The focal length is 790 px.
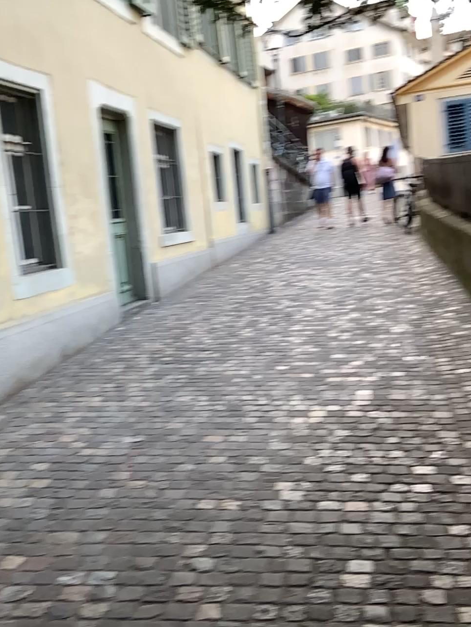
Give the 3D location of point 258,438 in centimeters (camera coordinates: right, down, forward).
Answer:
(12, 67, 423)

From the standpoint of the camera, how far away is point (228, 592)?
276 centimetres

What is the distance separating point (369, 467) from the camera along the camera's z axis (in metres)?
3.74

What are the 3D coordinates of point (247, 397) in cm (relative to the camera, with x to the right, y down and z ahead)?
(7, 53, 496)

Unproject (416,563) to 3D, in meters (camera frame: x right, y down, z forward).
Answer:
(0.65, 0.90, 2.88)

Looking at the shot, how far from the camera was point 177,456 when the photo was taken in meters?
4.04

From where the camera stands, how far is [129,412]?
4798mm

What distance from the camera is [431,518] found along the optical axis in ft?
10.5

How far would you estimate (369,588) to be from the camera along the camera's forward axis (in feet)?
8.96

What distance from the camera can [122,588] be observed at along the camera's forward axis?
2823 mm

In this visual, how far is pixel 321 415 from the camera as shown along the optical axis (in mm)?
4502

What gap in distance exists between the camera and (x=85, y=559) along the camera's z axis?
3045mm
